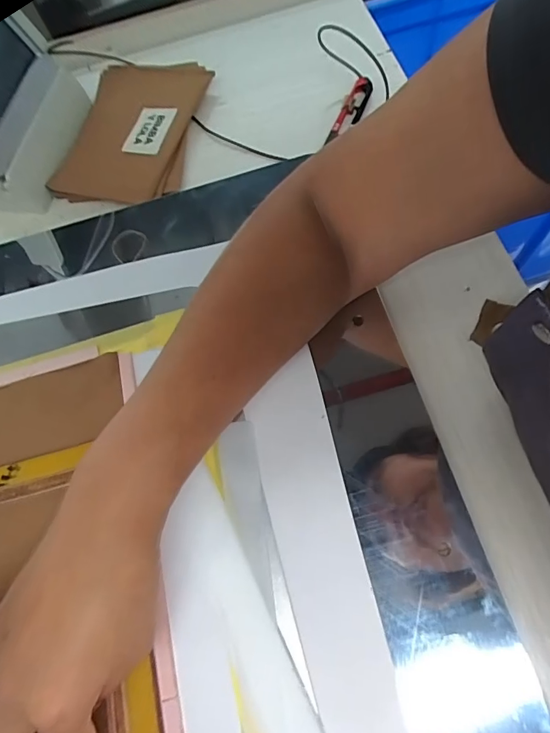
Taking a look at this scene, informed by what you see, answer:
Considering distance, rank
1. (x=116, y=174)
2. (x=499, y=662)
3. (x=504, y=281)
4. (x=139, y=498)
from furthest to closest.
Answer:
(x=116, y=174)
(x=504, y=281)
(x=499, y=662)
(x=139, y=498)

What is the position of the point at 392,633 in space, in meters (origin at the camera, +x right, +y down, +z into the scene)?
(0.068, 0.153, 0.251)

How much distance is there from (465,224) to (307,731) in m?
0.292

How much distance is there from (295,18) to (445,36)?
291mm

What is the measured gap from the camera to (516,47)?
179mm

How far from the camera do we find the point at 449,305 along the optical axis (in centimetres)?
33.9

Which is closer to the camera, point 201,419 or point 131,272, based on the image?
point 201,419

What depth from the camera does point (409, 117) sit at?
0.222 meters

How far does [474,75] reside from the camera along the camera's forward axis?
189 millimetres

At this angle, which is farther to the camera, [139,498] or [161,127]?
[161,127]

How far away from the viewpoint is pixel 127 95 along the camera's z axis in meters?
0.468

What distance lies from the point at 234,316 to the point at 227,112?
318 mm

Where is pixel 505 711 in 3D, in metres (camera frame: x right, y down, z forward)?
(0.123, 0.183, 0.232)

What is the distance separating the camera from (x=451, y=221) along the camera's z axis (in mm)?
243

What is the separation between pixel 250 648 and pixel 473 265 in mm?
307

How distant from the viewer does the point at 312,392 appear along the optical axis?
303mm

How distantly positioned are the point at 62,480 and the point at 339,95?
440 millimetres

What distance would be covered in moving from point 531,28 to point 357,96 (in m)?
0.279

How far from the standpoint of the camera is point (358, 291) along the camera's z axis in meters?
0.299

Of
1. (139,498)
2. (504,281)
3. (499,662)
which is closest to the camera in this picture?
(139,498)

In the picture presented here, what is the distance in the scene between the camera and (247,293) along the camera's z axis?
249 mm

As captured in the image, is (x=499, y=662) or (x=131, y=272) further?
(x=131, y=272)

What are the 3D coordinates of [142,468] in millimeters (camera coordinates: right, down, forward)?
(-66, 51, 218)
